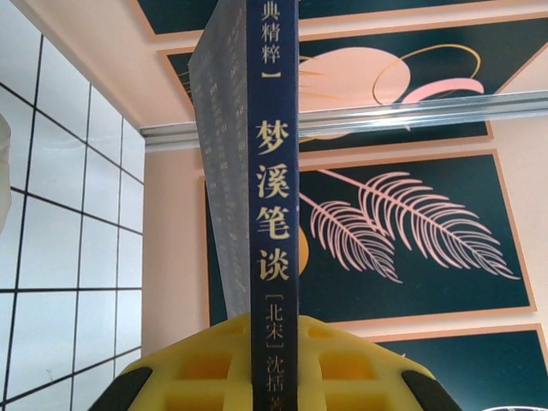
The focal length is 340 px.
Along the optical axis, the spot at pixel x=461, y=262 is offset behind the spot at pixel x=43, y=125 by 26.9 centimetres.
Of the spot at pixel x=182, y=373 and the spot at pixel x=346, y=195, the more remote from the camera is the spot at pixel x=346, y=195.
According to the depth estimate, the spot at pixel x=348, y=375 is 7.3 centimetres from the camera.
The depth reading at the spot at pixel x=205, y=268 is 68.1 centimetres.
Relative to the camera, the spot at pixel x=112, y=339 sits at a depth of 50.1 centimetres.
